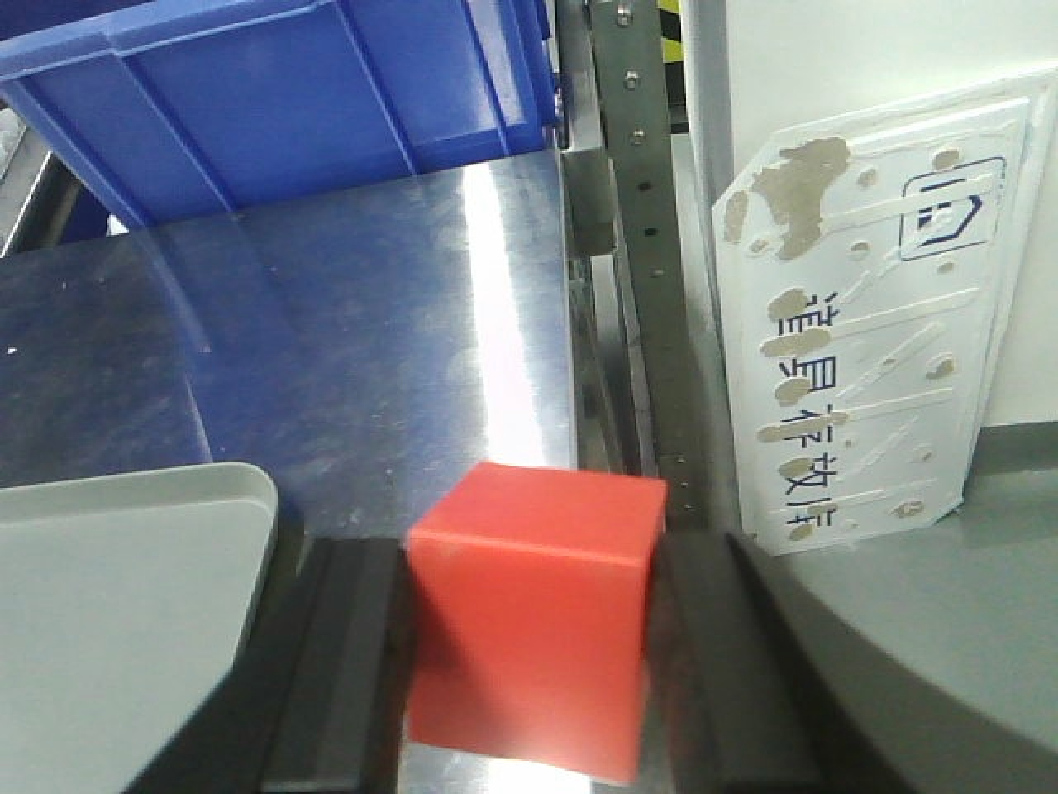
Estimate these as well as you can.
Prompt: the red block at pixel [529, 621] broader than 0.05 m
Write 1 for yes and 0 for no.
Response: 0

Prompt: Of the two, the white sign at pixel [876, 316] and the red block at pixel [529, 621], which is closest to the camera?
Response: red block

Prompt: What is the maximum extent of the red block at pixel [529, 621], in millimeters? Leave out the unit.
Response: 43

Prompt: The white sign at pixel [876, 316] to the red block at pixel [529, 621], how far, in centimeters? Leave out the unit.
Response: 81.2

